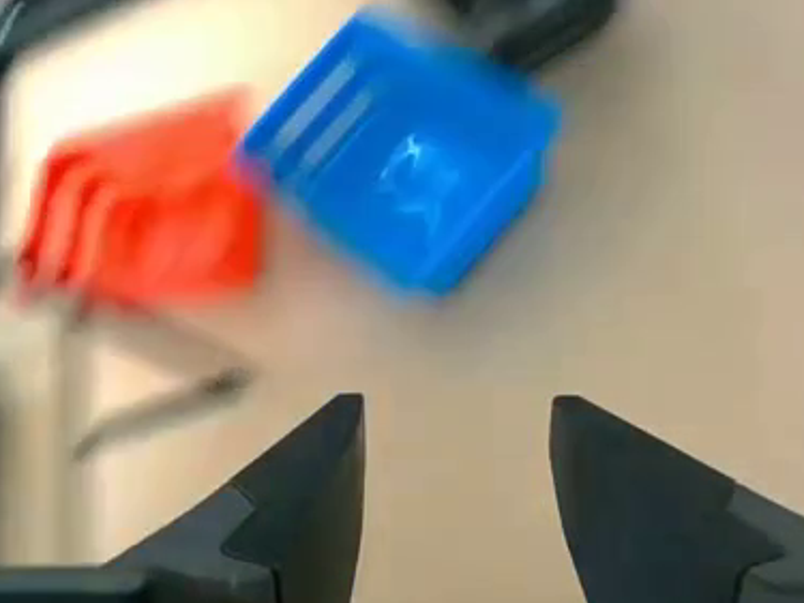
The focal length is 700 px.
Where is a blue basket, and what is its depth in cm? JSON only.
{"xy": [402, 136], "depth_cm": 43.2}
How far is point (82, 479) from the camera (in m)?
0.426
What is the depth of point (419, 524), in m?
0.348
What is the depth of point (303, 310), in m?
0.415
